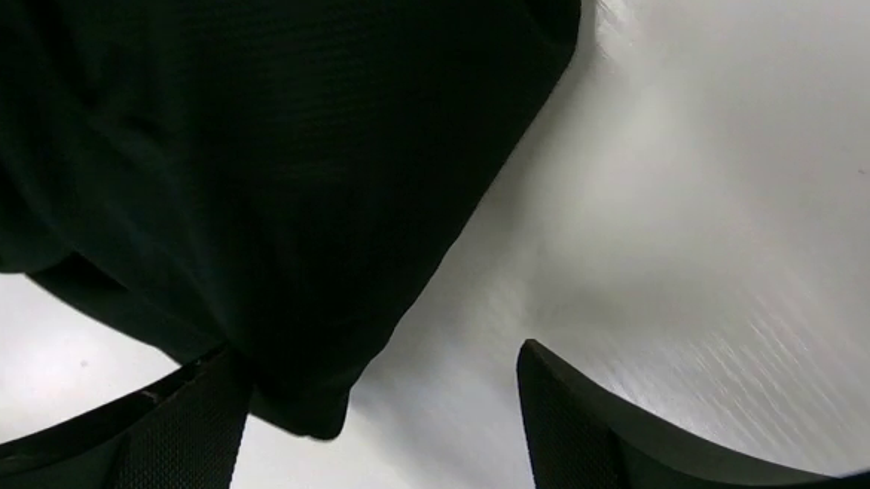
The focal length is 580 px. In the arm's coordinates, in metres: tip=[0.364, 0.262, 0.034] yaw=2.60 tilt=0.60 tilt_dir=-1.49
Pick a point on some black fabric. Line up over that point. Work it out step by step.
Black fabric: at (231, 134)
Going straight down, the gripper lands at: (382, 350)
Offset right in the image ≈ -0.022 m
Offset up in the image ≈ 0.057 m
Image right, in the arm's axes = (cos(yaw), sin(yaw)) = (cos(2.60), sin(2.60)) = (-0.857, 0.516)
Image up, in the arm's axes = (-sin(yaw), cos(yaw)) = (-0.516, -0.857)
Move = offset right × image right + offset up × image up = -0.022 × (-0.857, 0.516) + 0.057 × (-0.516, -0.857) = (-0.011, -0.060) m
New position = tip + move = (0.364, 0.262) + (-0.011, -0.060) = (0.353, 0.202) m
Length of the move = √((-0.011)² + (-0.060)²) = 0.061 m
Lined up before the move (within 0.02 m)? 0.061 ≥ 0.02, so no
